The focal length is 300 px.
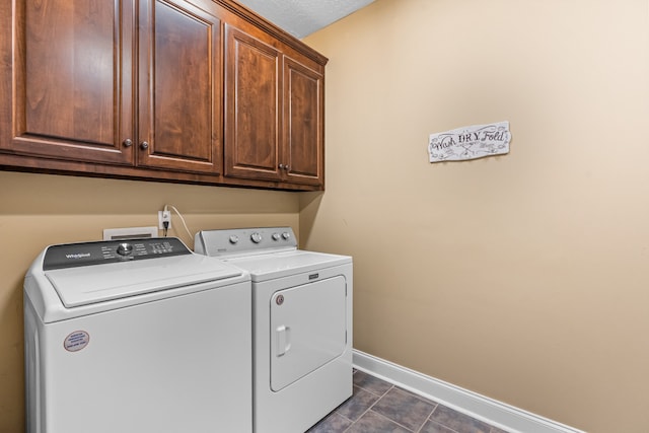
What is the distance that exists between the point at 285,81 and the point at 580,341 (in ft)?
7.04

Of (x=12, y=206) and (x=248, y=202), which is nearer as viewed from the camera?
(x=12, y=206)

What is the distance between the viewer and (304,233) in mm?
2500

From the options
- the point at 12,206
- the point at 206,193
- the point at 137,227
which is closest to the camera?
the point at 12,206

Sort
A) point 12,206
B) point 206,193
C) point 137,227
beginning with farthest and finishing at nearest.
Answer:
point 206,193
point 137,227
point 12,206

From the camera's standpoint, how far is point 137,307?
3.06 feet

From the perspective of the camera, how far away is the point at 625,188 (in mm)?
1266

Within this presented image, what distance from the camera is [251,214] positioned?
2.18 meters

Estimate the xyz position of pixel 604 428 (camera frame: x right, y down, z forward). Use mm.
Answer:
(1239, 936, 1310)

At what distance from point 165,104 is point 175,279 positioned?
33.8 inches

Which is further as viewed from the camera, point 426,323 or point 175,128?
point 426,323

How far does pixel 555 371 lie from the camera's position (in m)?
1.42

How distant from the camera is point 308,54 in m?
2.14

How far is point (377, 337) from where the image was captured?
207 cm

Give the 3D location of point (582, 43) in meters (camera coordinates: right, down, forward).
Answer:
(1.17, -0.79, 1.34)

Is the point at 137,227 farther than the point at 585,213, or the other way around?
the point at 137,227

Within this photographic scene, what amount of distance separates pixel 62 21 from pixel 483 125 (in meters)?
1.94

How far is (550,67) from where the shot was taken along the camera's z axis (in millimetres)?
1420

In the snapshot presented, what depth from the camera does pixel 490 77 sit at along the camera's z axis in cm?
159

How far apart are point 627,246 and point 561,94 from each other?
2.41ft

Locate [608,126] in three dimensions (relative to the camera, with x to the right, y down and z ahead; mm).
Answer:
(1244, -395, 1296)

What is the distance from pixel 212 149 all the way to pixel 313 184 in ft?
2.72

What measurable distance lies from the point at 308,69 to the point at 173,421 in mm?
2138
